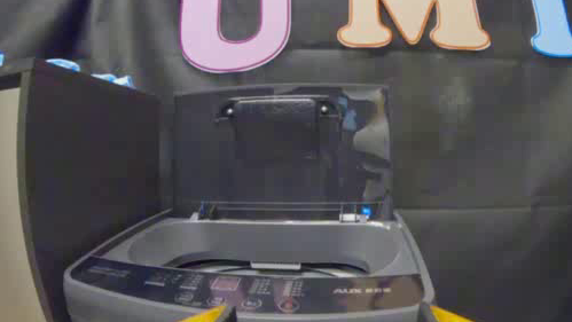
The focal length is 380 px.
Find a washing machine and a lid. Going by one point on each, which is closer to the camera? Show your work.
Washing machine: pixel (280, 240), depth ≈ 49.9 cm
Lid: pixel (280, 146), depth ≈ 56.2 cm
Comparison: 49.9 < 56.2
Closer to the camera: washing machine
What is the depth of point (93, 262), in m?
0.327
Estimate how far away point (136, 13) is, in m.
0.745
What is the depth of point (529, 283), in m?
0.779
